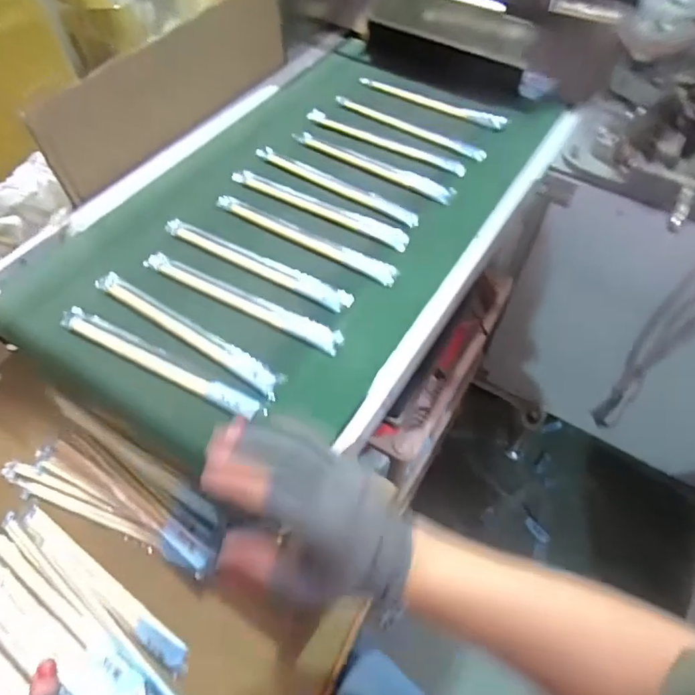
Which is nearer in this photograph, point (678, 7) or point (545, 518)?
point (678, 7)

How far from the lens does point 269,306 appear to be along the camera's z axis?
0.51 metres

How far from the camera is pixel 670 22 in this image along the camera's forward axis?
1.987ft

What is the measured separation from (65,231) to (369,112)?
42.8 centimetres

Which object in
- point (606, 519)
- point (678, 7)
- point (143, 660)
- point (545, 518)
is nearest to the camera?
point (143, 660)

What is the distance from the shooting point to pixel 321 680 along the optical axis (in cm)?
43.0

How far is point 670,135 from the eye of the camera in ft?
2.05

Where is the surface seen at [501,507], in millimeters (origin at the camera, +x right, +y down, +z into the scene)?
(306, 320, 1011)

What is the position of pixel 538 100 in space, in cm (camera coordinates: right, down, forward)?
(28.1, -36.4, 74.7)

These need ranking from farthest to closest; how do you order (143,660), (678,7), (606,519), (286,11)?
1. (606,519)
2. (286,11)
3. (678,7)
4. (143,660)

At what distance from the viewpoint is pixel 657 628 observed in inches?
11.93

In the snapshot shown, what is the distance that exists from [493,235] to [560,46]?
1.239ft

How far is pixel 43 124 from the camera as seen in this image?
1.721 ft

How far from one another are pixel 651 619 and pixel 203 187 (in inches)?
22.96

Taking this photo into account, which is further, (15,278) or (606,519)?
(606,519)

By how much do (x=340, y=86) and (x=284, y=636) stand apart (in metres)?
0.71

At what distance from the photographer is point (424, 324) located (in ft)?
1.66

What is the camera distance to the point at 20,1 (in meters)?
0.89

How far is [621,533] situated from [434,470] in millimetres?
619

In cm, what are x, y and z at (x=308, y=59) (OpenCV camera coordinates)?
(-6.1, -44.9, 79.0)

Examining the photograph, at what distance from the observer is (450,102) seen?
74.2 centimetres

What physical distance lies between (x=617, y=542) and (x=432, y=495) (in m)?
0.63
